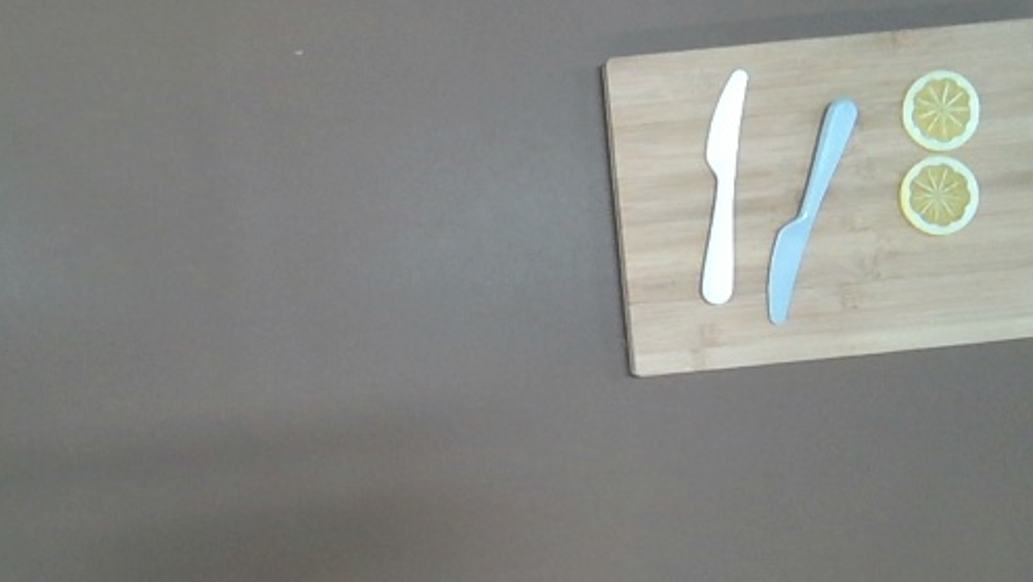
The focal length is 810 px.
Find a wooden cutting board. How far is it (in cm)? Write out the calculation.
Pixel: (883, 287)
Edges: (822, 38), (850, 355)
Size in pixels = sqrt((850 - 822)^2 + (355 - 38)^2) = 318 px
True size ≈ 23.7 cm
Distance from the camera = focal length * true size / size in pixels = 810 * 23.7 / 318 = 60.4 cm
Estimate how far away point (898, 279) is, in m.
0.603
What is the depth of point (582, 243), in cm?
61.2
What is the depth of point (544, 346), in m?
0.614
